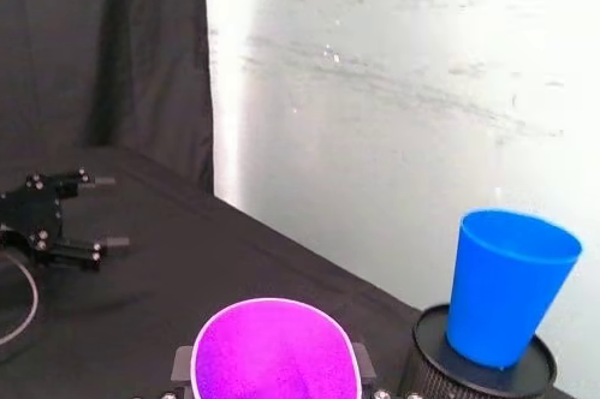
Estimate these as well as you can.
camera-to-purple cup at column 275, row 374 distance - 6.7 inches.
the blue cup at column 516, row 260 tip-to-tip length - 3.7 inches.
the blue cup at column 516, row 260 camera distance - 9.6 inches.
